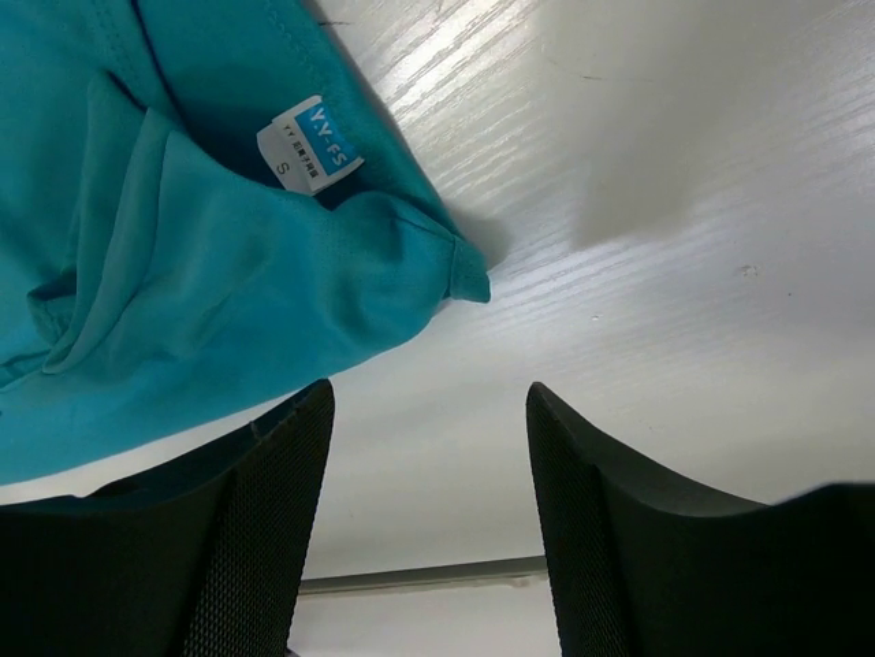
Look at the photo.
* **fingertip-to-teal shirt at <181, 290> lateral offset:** Left 9.3 centimeters
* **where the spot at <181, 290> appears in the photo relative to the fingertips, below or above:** Above
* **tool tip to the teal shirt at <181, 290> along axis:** 5.4 centimeters
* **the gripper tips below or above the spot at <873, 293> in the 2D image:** Below
